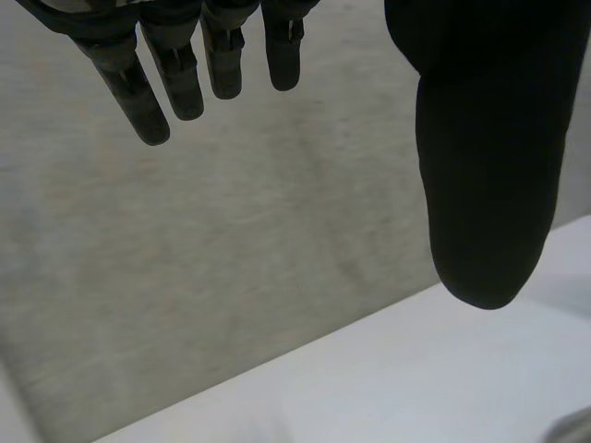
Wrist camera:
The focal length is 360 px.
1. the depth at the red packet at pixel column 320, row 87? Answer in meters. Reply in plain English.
I don't see the red packet anywhere in the frame.
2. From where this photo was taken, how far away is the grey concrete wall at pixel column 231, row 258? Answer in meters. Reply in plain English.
Depth: 0.653 m.
